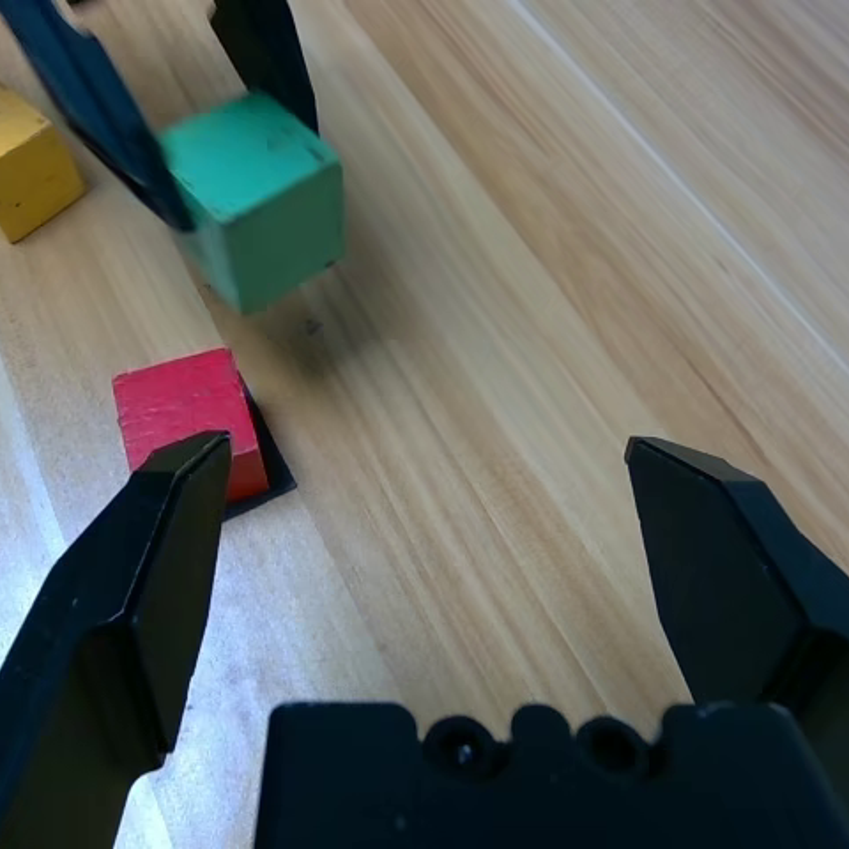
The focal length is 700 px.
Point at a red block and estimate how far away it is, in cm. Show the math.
Position in the image: (170, 402)
Edges: (125, 451), (250, 418)
Size in the image = √((250 − 125)² + (451 − 418)²) = 129 px
True size ≈ 3.9 cm
Depth = focal length × true size ÷ size in the image = 700 × 3.9 ÷ 129 = 21.2 cm
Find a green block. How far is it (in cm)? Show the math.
Position in the image: (257, 175)
Edges: (216, 111), (302, 281)
Size in the image = √((302 − 216)² + (281 − 111)²) = 191 px
True size ≈ 5.2 cm
Depth = focal length × true size ÷ size in the image = 700 × 5.2 ÷ 191 = 19.1 cm
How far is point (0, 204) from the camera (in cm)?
27.8
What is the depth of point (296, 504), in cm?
25.3
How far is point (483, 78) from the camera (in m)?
0.358
